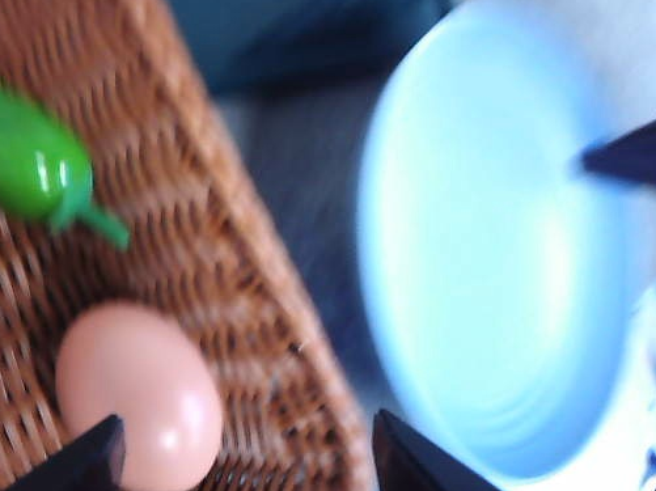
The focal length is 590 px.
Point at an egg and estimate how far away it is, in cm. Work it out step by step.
Pixel: (128, 363)
Edges: (71, 327), (210, 466)
Size in the image = √((210 − 71)² + (466 − 327)²) = 197 px
Actual size ≈ 5.7 cm
Distance from the camera = focal length × actual size / size in the image = 590 × 5.7 / 197 = 17.1 cm
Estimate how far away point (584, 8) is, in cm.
48.9
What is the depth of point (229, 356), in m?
0.19
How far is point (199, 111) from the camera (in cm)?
17.7
